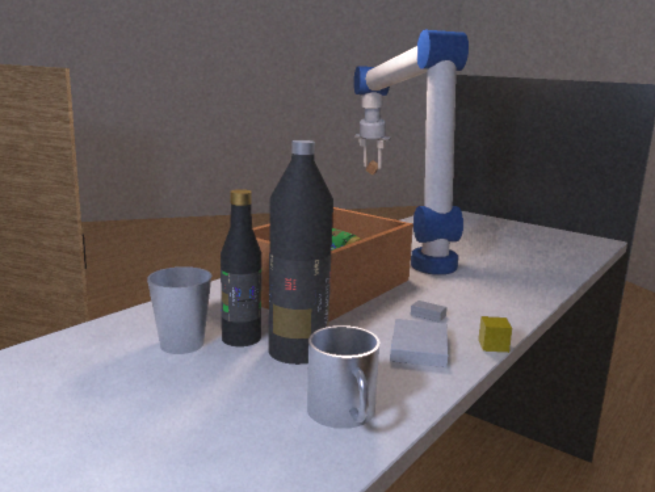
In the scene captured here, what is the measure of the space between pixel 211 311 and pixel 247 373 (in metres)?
0.225

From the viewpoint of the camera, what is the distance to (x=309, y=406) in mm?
716

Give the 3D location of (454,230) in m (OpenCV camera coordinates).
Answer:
(0.269, -0.033, 1.218)

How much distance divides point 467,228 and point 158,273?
98.0cm

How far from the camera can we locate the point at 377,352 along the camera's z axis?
69.2cm

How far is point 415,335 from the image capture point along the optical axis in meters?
0.896

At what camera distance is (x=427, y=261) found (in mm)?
1226

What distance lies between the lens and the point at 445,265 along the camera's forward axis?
48.18 inches

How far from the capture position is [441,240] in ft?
4.030

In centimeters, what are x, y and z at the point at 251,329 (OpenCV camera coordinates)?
(-11.3, 12.6, 88.6)

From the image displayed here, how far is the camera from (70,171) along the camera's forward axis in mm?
1687

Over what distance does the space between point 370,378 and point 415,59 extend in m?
0.818

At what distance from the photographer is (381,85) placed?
5.011ft

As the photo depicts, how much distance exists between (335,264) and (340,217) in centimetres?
30.4

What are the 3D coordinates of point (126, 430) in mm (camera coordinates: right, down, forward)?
(-227, 210, 681)

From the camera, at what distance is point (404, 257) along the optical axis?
3.805ft

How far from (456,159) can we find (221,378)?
122.8cm

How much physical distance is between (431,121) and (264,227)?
16.38 inches
